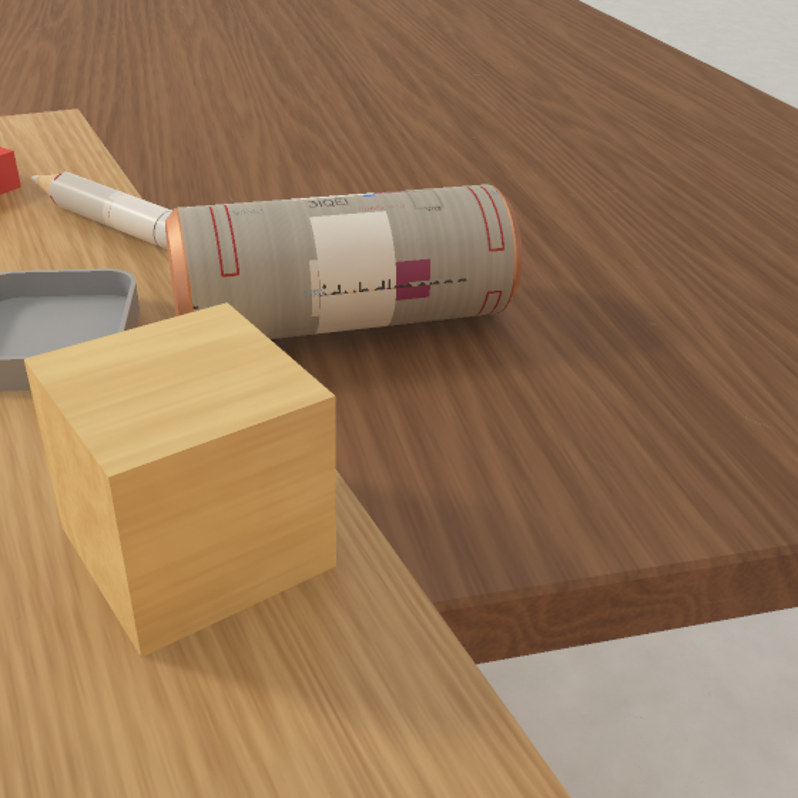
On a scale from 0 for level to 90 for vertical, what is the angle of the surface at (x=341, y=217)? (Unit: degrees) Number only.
23
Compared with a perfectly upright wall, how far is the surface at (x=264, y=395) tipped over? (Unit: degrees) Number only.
90
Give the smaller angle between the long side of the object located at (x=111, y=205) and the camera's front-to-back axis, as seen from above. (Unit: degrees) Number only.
55
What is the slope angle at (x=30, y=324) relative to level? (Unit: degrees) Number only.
0
